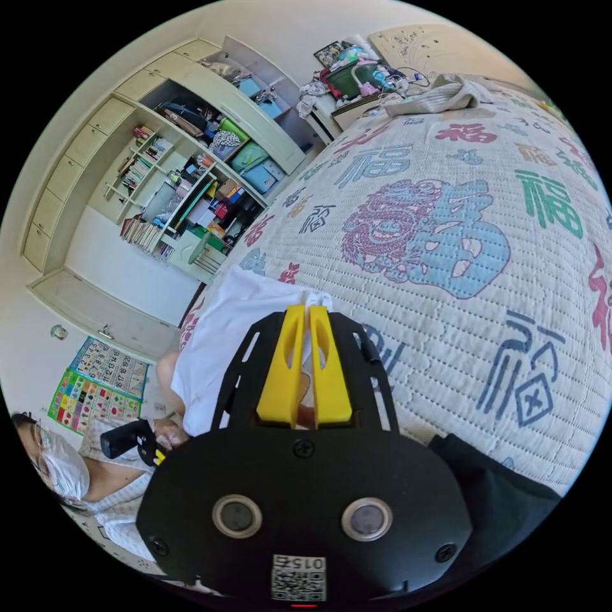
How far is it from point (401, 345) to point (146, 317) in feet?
9.113

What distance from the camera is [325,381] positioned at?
2.73 inches

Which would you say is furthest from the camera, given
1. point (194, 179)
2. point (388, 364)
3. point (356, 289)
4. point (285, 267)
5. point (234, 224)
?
point (234, 224)

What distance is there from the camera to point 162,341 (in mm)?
1831

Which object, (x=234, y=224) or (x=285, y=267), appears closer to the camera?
(x=285, y=267)

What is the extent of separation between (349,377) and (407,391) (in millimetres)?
82

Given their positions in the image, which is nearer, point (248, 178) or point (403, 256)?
point (403, 256)

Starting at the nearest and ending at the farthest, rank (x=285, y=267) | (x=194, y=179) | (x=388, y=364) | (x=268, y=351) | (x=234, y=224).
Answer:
(x=268, y=351)
(x=388, y=364)
(x=285, y=267)
(x=194, y=179)
(x=234, y=224)

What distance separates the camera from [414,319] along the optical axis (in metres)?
0.133

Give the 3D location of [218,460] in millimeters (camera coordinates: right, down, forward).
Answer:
(-25, 45, 38)

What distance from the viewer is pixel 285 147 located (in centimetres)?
160.6

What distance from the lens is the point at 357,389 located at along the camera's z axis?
0.215ft

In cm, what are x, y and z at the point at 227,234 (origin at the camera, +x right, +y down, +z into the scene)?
(-99.5, -97.8, 211.1)

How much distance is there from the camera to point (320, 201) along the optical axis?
0.319 metres

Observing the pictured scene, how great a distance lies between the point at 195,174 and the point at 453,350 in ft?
7.733

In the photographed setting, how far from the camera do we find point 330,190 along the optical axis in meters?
0.314

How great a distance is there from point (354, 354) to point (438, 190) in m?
0.236

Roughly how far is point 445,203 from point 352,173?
22.9 cm

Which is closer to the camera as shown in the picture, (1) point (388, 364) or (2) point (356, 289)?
(1) point (388, 364)

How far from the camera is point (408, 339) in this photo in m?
0.131

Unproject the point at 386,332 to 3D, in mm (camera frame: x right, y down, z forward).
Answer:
(72, 20, 147)

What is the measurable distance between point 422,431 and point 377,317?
103mm

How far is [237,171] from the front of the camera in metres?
1.568
